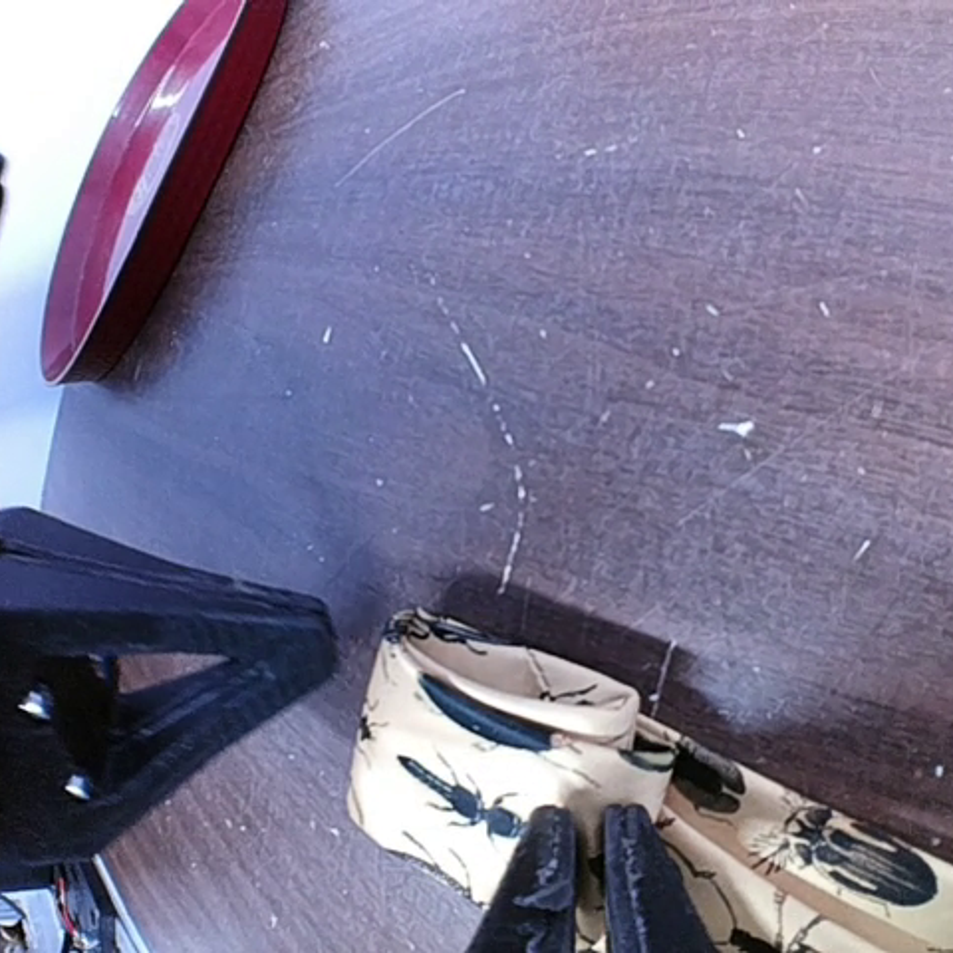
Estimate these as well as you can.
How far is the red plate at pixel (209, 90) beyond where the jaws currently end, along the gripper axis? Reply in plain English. Along the gripper's pointing direction, the red plate at pixel (209, 90) lies ahead of the fingertips by 8.5 inches.
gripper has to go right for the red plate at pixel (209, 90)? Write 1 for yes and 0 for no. 0
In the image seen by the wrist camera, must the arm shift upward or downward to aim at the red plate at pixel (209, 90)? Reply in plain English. In this camera frame, the fingers aim at the red plate at pixel (209, 90) once they move up.
